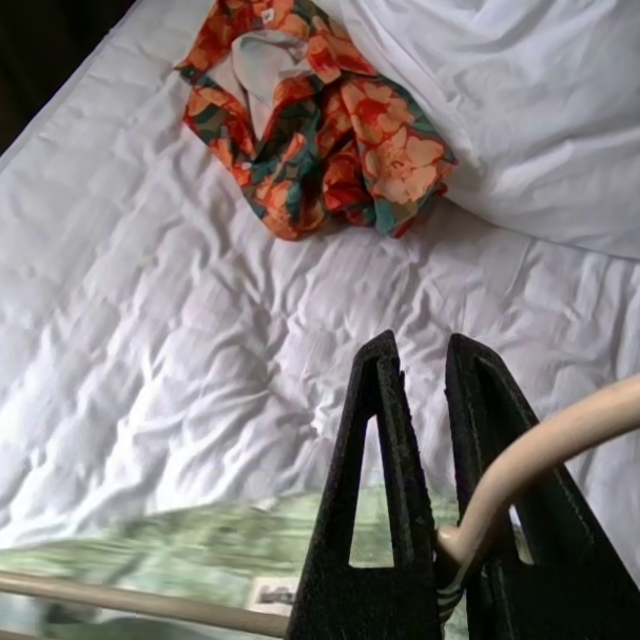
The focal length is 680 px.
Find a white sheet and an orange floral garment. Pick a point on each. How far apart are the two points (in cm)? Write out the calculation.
White sheet: at (83, 377), depth ≈ 74.4 cm
Orange floral garment: at (351, 159), depth ≈ 79.9 cm
Offset in the image plane ≈ 39.1 cm
Depth offset = 79.9 − 74.4 = 5.5 cm
Total distance = √(offset in the image plane² + depth offset²) = √(39.1² + 5.5²) = 39.5 cm
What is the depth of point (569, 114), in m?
0.75
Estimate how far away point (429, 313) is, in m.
0.81
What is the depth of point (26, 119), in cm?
154.2
